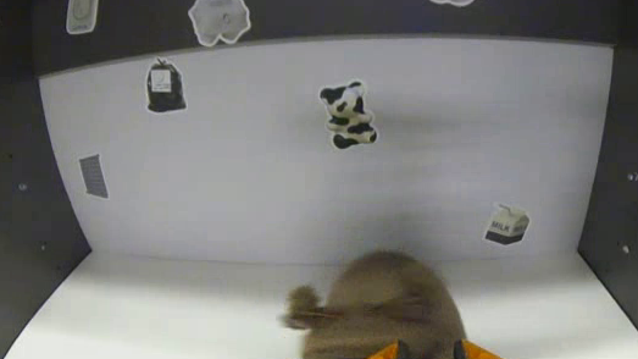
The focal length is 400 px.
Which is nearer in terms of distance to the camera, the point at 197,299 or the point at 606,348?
the point at 606,348

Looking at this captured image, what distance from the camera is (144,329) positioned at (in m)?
0.314

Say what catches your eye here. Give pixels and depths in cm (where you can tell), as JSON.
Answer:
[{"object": "brown shoe", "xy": [373, 305]}, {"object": "white shelf", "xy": [154, 348], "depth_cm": 29.2}]

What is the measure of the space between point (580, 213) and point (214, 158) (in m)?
0.326

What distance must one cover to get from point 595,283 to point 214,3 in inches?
16.07

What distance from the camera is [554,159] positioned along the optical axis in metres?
0.276

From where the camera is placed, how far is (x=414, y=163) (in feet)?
0.972

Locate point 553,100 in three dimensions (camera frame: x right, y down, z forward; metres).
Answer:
(0.177, -0.069, 0.254)

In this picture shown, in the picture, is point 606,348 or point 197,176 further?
point 197,176

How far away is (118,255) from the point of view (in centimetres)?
38.8

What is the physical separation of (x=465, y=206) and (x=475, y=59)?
13.9 centimetres

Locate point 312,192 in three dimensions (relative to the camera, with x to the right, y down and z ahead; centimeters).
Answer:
(-0.5, 1.2, 31.9)

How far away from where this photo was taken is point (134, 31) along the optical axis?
0.273 m

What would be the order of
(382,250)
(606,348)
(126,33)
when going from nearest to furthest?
1. (606,348)
2. (126,33)
3. (382,250)

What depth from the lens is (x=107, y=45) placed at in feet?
0.922

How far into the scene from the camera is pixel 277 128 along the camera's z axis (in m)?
0.297

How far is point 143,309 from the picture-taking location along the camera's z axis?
33.7 centimetres

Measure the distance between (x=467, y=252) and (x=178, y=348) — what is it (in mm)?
276
